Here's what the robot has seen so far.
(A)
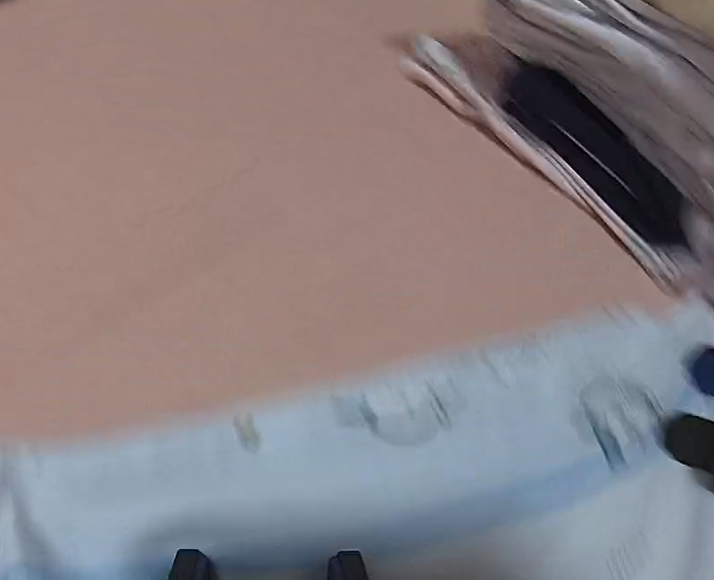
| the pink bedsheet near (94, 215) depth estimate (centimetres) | 16.6 |
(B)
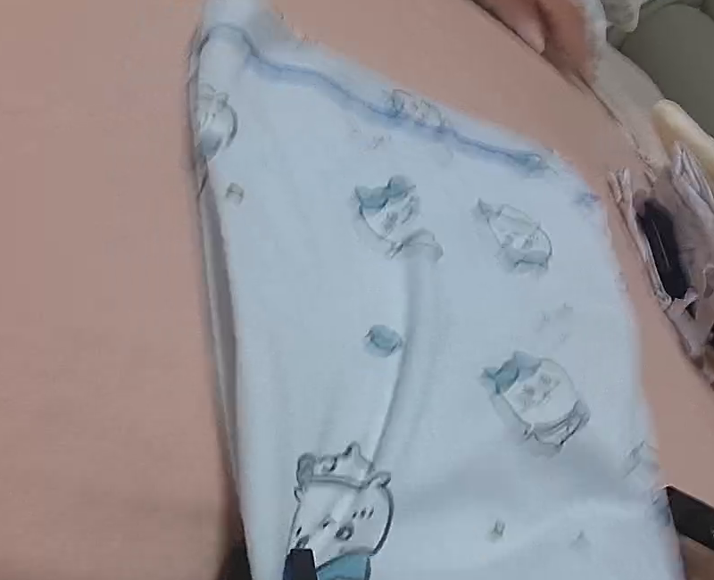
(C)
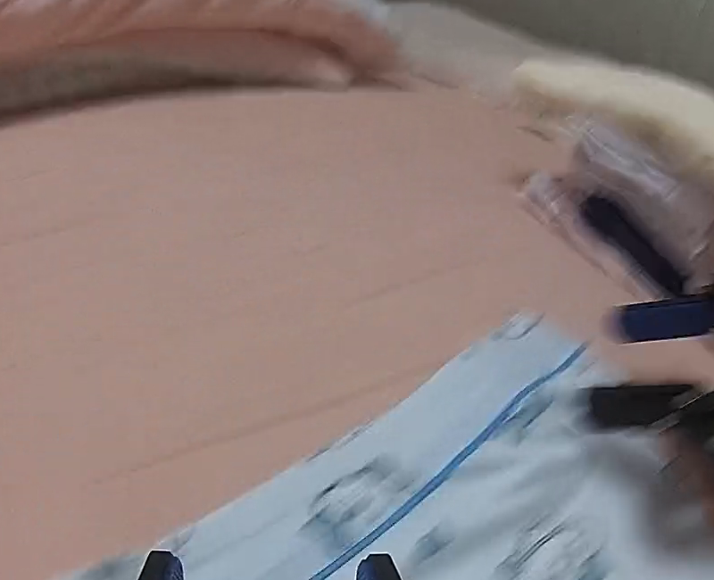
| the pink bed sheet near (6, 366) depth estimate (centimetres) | 21.4 |
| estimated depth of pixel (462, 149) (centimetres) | 53.9 |
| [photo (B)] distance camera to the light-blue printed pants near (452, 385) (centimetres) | 18.7 |
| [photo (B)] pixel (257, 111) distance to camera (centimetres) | 21.2 |
